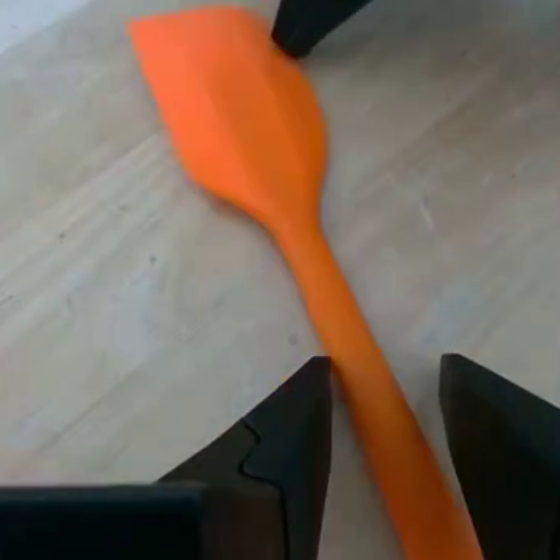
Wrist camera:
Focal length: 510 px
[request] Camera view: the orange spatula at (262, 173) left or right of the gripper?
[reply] Left
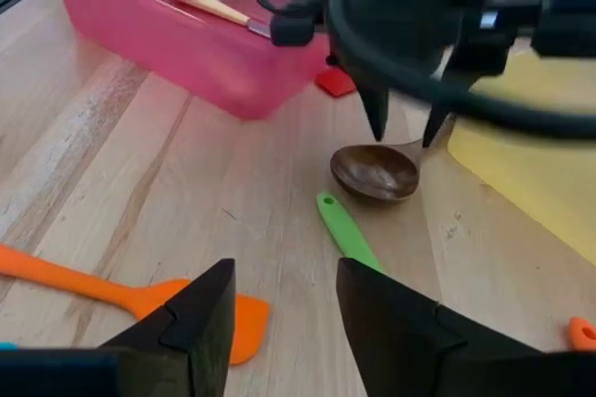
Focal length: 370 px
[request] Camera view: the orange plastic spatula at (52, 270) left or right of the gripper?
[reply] Left
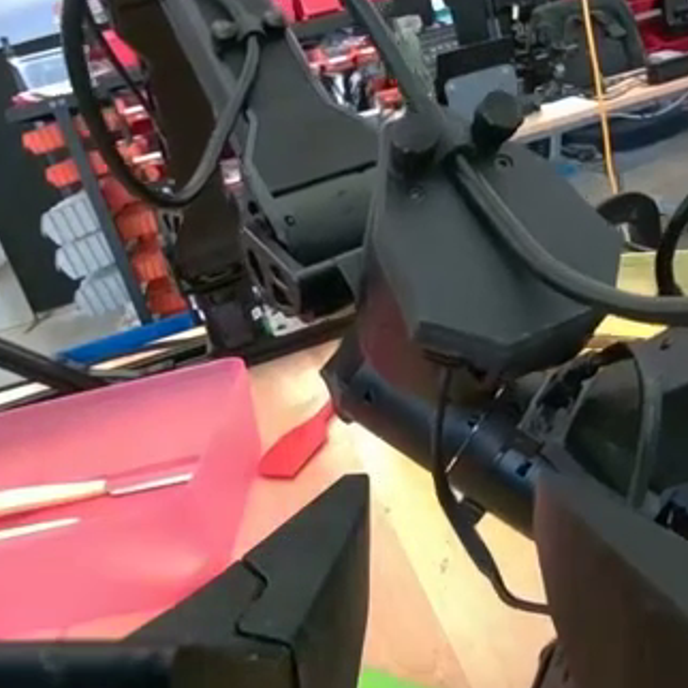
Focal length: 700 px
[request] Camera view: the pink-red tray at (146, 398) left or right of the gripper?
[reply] Left
